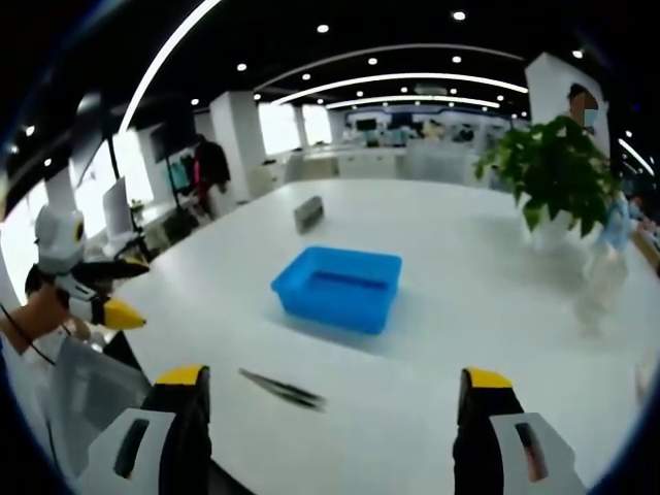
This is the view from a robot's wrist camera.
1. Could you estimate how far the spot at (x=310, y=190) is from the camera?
101.8 centimeters
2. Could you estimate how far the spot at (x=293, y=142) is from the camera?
507.7 centimeters
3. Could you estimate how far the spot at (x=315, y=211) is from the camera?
60.7 centimeters
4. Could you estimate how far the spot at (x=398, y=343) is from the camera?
25.7 centimeters
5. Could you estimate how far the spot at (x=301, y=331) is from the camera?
29.8 centimeters
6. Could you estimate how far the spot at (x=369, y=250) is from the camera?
46.5 centimeters
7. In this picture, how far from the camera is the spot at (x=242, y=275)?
44.3 centimeters
